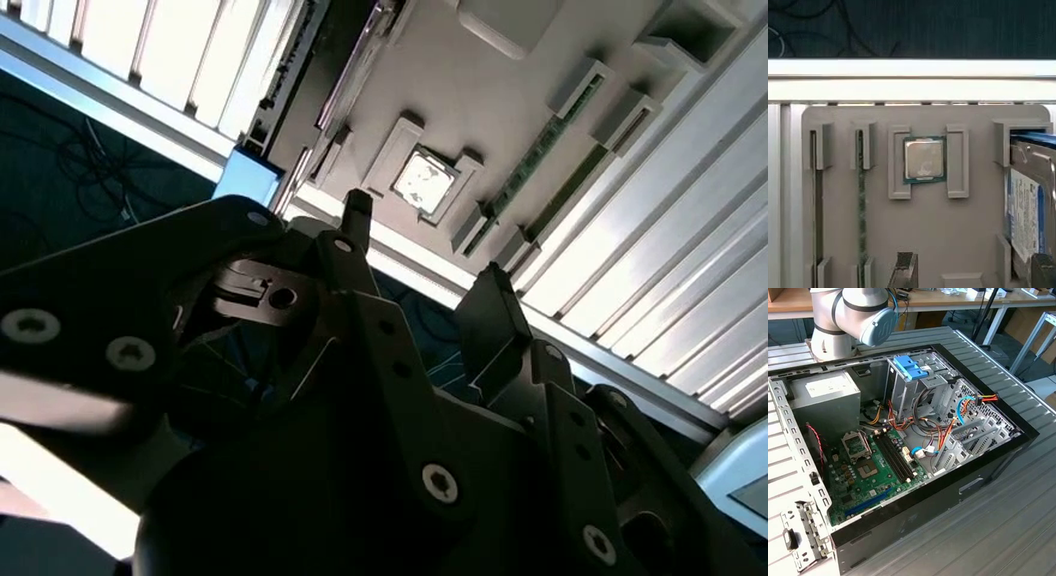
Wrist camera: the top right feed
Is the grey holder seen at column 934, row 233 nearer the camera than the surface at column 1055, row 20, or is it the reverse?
Pretty sure it's the grey holder seen at column 934, row 233.
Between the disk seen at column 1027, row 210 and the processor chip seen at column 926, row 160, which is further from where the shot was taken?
Looks like the processor chip.
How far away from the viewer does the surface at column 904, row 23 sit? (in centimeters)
Around 117.0cm.
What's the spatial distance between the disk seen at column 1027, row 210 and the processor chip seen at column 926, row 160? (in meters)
0.102m or so.
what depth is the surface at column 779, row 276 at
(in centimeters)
Somewhere near 36.6cm.
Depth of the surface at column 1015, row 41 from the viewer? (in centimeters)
Maybe 115.5cm.
